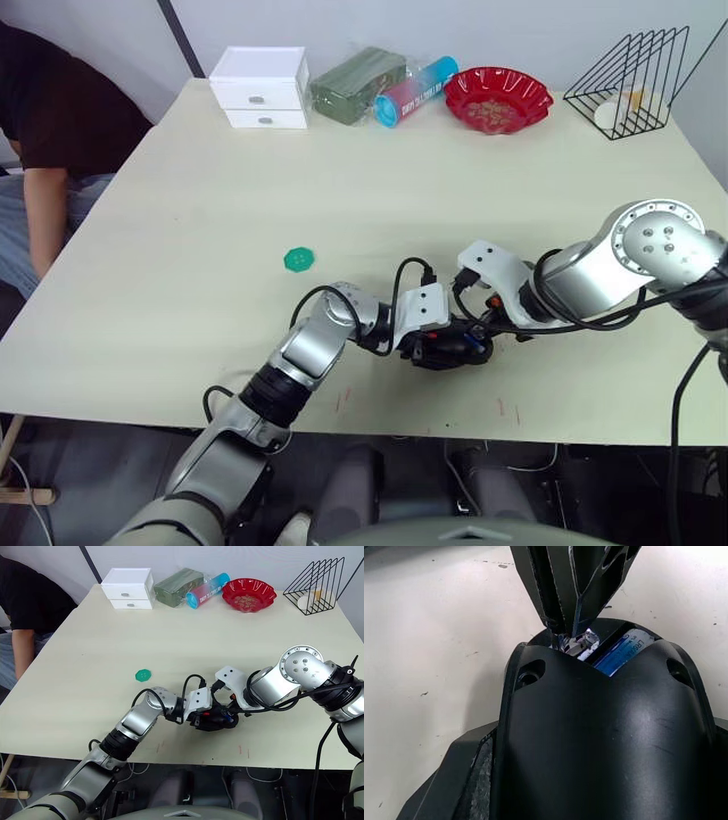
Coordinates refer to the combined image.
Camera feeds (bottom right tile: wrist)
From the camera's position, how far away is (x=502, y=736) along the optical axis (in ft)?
0.266

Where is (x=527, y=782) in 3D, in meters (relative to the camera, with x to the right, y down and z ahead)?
(-0.004, 0.023, 0.072)

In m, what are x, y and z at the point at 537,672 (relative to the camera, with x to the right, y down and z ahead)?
(-0.002, -0.003, 0.090)

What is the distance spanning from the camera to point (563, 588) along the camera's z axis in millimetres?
77

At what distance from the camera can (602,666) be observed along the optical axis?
9.3 cm

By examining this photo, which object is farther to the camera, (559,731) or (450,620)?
(450,620)

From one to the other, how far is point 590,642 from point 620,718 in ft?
0.107

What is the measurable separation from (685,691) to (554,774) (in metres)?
0.041

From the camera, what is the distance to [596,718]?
78 mm

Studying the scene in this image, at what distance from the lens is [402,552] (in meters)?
0.172

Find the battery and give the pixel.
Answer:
(617, 654)

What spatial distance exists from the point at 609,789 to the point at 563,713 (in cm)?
2.1

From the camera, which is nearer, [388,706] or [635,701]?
[635,701]

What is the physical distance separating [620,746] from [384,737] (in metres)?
0.083

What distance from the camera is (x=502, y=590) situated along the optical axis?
151mm

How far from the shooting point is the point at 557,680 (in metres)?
0.084

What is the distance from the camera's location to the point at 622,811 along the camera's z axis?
0.067 metres
